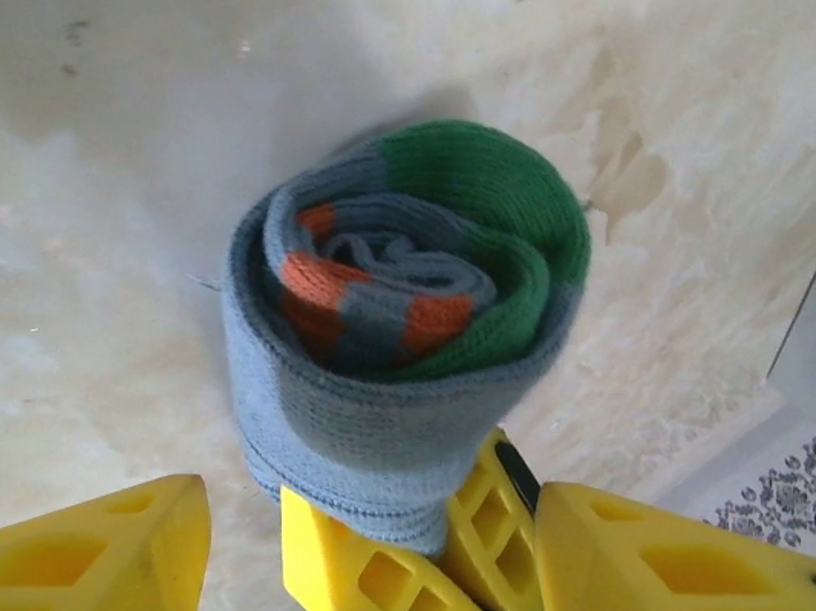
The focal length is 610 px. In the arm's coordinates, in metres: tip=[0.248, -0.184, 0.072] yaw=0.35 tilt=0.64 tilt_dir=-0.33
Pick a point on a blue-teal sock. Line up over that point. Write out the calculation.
Blue-teal sock: at (378, 377)
Going straight down, the gripper lands at: (233, 269)
Offset right in the image ≈ 0.010 m
Offset up in the image ≈ 0.009 m, ignoring height (the point only appears below the landing spot because of the viewpoint)
Image right, in the arm's axes = (cos(yaw), sin(yaw)) = (cos(0.35), sin(0.35)) = (0.939, 0.343)
Image up, in the arm's axes = (-sin(yaw), cos(yaw)) = (-0.343, 0.939)
Move = offset right · image right + offset up · image up = 0.010 · (0.939, 0.343) + 0.009 · (-0.343, 0.939) = (0.006, 0.012) m
Target = tip + move = (0.248, -0.184) + (0.006, 0.012) = (0.254, -0.172) m
Distance to move = √(0.006² + 0.012²) = 0.013 m
Lined up before the move (within 0.02 m)? 0.013 < 0.02, so yes
